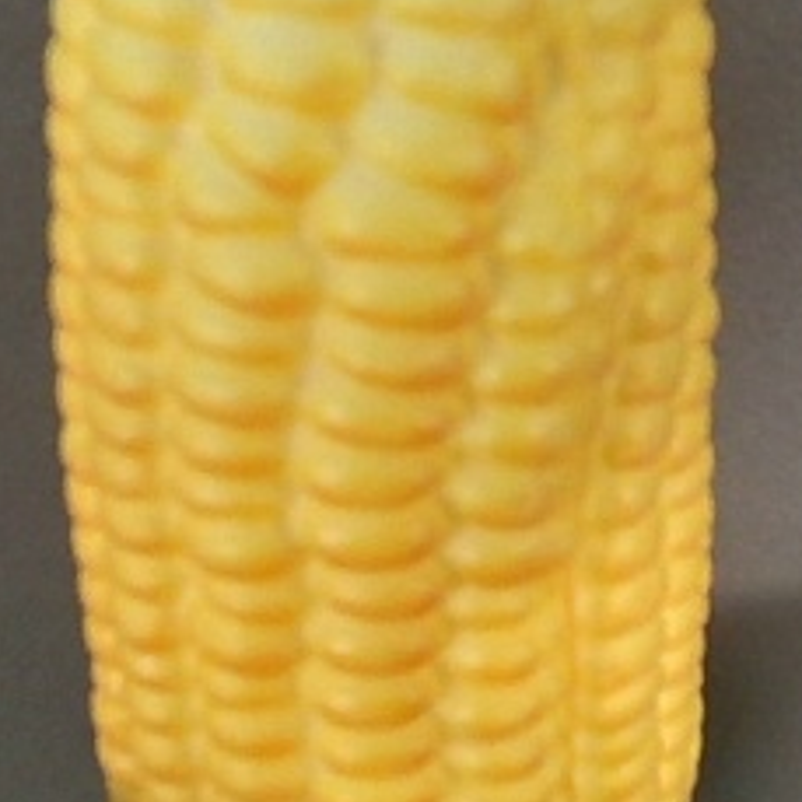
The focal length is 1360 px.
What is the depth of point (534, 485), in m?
0.087
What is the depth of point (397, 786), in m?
0.095
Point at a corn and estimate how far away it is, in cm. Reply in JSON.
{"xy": [383, 40], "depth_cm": 7.4}
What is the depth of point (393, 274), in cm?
7.9
